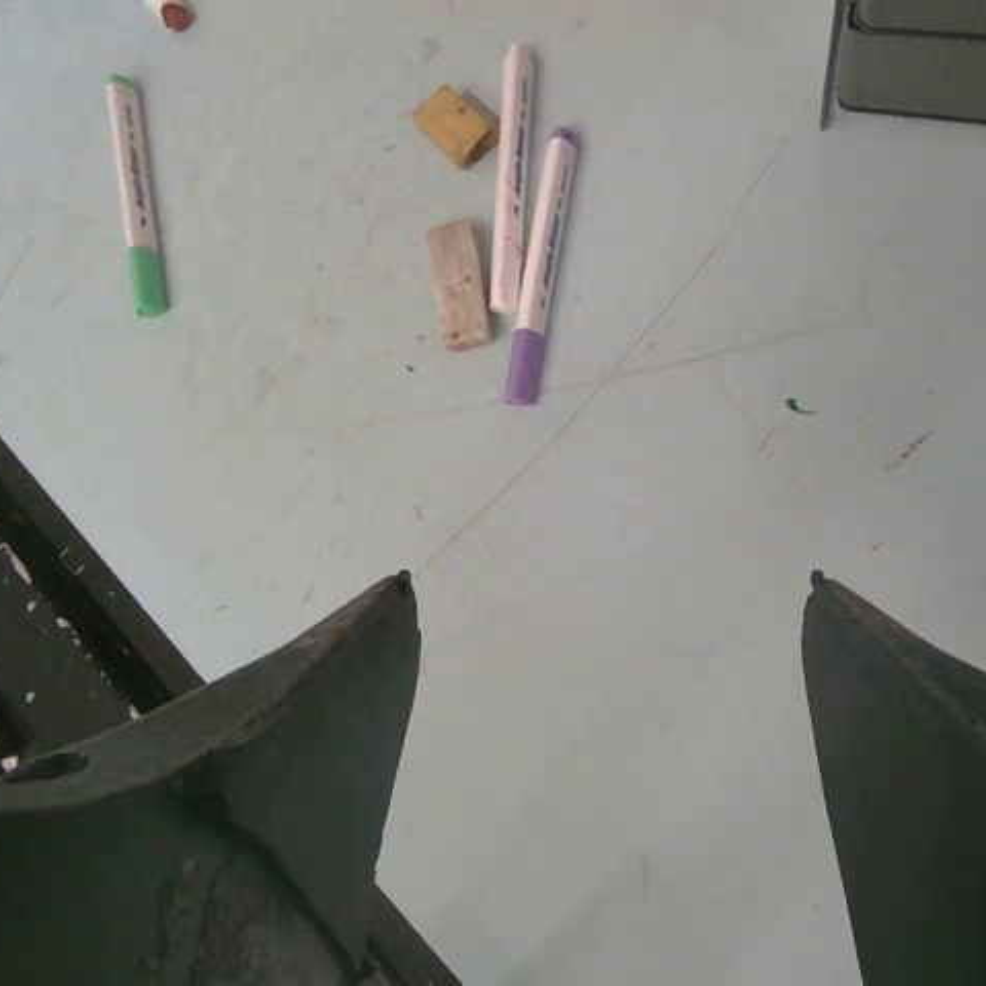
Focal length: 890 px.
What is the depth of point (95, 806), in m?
0.058
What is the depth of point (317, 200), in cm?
40.1
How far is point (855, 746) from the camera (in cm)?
11.5
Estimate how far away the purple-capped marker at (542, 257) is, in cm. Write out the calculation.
True size ≈ 12.3 cm
Endpoints: (519, 406), (563, 128)
Size in the image = √((563 − 519)² + (406 − 128)²) = 281 px
Distance from the camera = focal length × true size ÷ size in the image = 890 × 12.3 ÷ 281 = 39.0 cm
